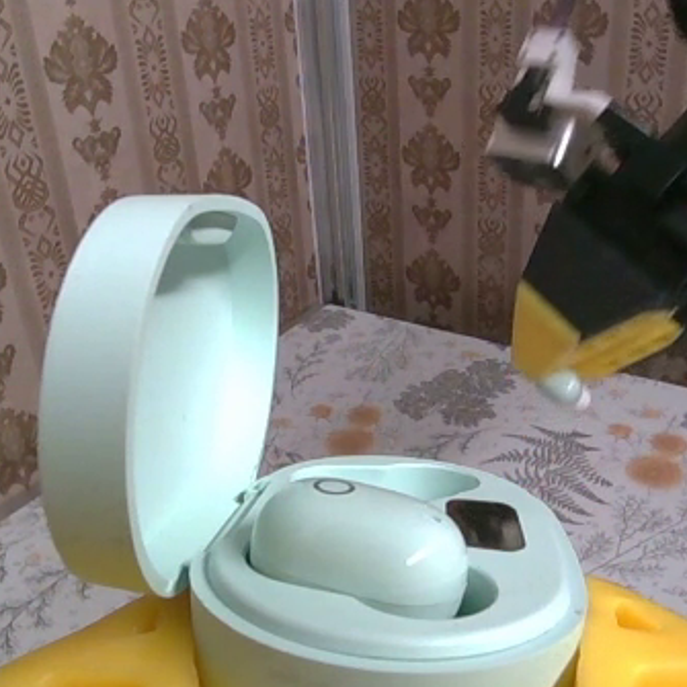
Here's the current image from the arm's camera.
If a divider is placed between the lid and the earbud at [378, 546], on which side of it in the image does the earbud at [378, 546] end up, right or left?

right

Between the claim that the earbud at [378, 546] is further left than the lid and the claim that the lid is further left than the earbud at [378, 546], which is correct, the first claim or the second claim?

the second claim

